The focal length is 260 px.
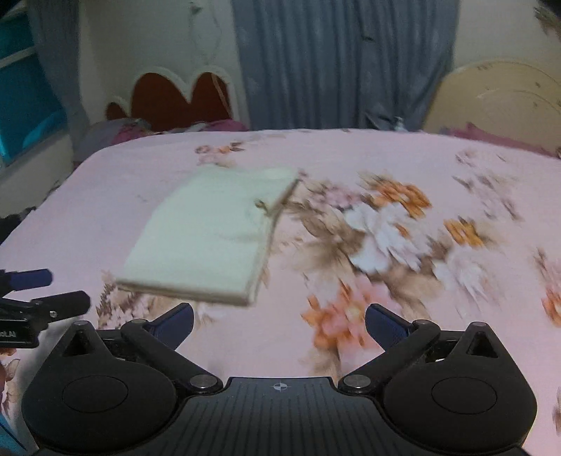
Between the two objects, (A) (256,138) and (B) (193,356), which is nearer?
(B) (193,356)

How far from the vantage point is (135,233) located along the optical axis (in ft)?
1.181

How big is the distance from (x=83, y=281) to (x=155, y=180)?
27.2cm

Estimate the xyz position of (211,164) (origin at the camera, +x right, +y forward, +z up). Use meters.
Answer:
(-0.139, 0.502, 0.160)

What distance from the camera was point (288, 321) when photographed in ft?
0.746

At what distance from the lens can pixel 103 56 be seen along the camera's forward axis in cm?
145.7

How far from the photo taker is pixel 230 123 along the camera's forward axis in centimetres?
165.5

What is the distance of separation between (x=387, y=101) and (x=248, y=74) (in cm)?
90.9

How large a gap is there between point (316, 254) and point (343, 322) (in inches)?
3.60

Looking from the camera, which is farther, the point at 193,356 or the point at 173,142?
the point at 173,142

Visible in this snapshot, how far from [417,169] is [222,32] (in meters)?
1.694

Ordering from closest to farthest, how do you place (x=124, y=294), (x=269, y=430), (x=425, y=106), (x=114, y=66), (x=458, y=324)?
(x=269, y=430) → (x=458, y=324) → (x=124, y=294) → (x=425, y=106) → (x=114, y=66)

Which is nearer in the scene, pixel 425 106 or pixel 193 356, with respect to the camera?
pixel 193 356

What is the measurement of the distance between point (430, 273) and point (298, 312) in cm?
14.7

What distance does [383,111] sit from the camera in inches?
54.61

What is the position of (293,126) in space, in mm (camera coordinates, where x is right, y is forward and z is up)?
(87, 1599, 772)

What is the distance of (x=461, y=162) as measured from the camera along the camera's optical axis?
0.428 m

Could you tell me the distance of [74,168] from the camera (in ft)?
4.941

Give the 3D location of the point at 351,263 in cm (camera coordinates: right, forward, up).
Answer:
(7.6, 27.1, -2.2)

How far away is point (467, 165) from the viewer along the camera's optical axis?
0.417m

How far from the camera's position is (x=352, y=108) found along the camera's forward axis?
56.01 inches

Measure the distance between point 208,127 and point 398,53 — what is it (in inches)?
52.63

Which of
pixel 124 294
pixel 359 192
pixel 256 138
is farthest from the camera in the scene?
pixel 256 138
